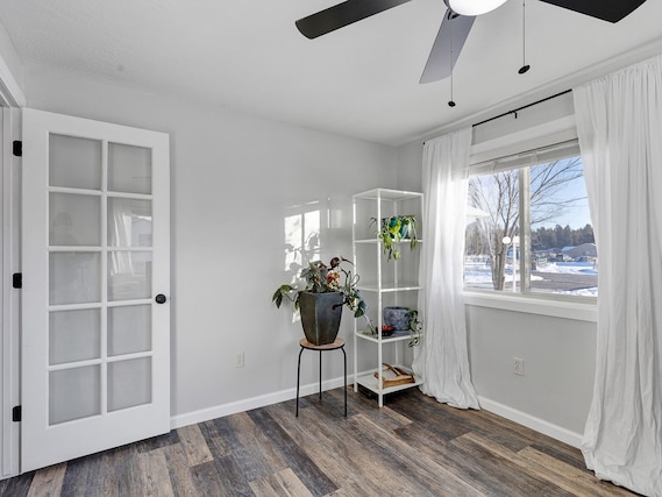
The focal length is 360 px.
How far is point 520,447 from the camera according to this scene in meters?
2.27

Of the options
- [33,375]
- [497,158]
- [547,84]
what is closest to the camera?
[33,375]

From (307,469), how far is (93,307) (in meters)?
1.59

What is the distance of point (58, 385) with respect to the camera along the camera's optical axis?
6.64ft

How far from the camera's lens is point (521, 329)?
2581 millimetres

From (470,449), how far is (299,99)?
2.58m

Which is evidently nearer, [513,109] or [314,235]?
[513,109]

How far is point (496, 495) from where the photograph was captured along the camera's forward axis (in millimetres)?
1827

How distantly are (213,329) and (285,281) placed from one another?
68 centimetres

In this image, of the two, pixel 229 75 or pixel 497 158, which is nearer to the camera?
pixel 229 75

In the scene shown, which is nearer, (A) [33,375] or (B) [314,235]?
(A) [33,375]

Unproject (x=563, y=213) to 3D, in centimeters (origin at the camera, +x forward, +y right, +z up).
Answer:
(245, 157, 23)

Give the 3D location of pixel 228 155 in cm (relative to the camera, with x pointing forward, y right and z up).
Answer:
(268, -78, 71)

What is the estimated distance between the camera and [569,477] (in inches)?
77.7

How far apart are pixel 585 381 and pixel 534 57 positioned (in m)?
1.95

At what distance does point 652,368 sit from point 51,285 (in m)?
3.31

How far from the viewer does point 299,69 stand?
6.97ft

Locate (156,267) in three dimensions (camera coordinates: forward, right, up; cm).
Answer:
(228, -114, -12)

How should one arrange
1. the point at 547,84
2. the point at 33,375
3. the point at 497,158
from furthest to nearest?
1. the point at 497,158
2. the point at 547,84
3. the point at 33,375

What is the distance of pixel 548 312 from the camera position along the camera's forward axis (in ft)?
7.92

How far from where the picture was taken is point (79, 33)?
176 centimetres

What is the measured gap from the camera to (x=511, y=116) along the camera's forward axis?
8.60 ft

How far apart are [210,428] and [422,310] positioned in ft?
6.36
